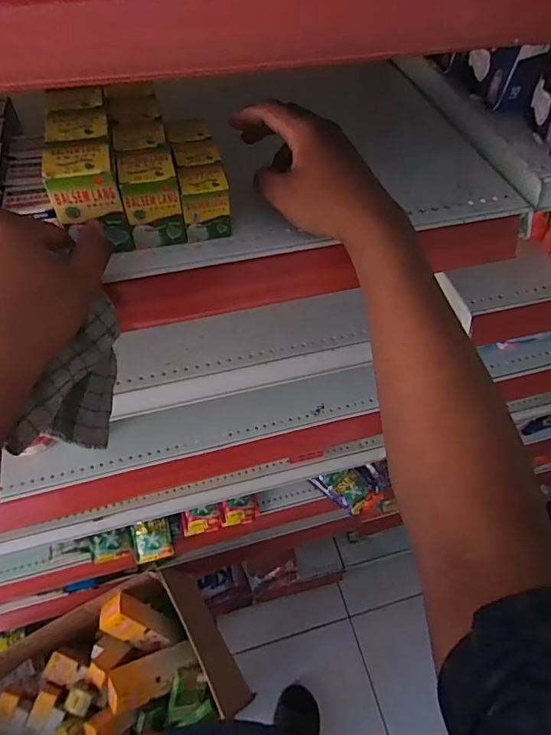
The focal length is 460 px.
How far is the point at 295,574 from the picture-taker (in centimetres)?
134.6

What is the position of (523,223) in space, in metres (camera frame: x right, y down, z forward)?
(0.229, -0.133, 0.429)

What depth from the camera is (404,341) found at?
331 millimetres

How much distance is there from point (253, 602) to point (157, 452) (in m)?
0.866

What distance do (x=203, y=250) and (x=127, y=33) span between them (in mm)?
176

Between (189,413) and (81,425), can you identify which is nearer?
(81,425)

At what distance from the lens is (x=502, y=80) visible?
0.443m

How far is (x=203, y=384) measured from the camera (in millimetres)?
561

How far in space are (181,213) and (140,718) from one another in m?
0.937

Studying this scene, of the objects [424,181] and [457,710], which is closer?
[457,710]

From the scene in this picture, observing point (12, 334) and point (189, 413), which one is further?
point (189, 413)

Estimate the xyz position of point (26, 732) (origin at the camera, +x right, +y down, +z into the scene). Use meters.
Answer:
(-0.445, 0.651, 0.827)

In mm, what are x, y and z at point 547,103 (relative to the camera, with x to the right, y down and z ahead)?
(250, -242, 425)

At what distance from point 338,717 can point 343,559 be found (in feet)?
1.440

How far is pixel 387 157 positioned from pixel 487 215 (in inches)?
8.78

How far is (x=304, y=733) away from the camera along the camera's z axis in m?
1.227

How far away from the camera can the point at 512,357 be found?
72.9cm

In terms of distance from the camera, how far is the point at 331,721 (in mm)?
1343

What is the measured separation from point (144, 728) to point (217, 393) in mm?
738

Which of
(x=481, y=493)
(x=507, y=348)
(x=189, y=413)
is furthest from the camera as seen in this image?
(x=507, y=348)

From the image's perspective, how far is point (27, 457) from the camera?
0.593 metres

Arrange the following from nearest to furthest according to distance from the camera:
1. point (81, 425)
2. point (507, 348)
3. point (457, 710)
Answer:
1. point (457, 710)
2. point (81, 425)
3. point (507, 348)

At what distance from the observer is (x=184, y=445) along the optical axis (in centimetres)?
63.8
